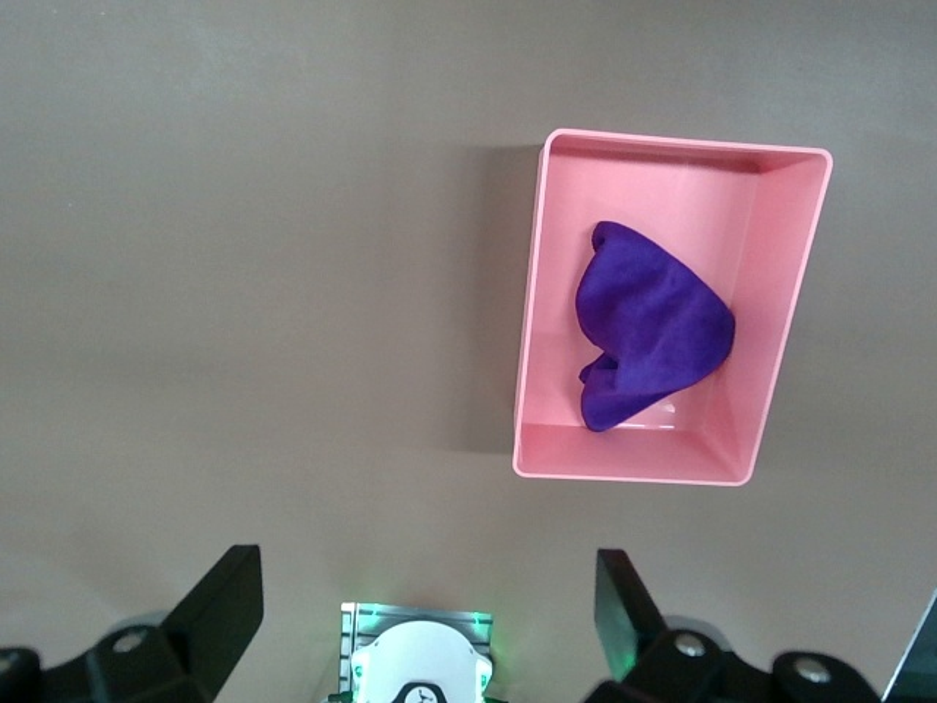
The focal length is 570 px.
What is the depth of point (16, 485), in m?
0.665
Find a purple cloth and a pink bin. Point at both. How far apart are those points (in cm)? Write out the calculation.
Purple cloth: pixel (659, 322), depth: about 57.1 cm
Pink bin: pixel (734, 208), depth: about 57.1 cm
Difference across the image: about 13.9 cm
Depth difference = 57.1 - 57.1 = 0.0 cm
Total distance = sqrt(difference across the image^2 + depth difference^2) = sqrt(13.9^2 + 0.0^2) = 13.9 cm
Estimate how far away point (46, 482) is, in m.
0.664
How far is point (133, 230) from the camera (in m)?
0.569
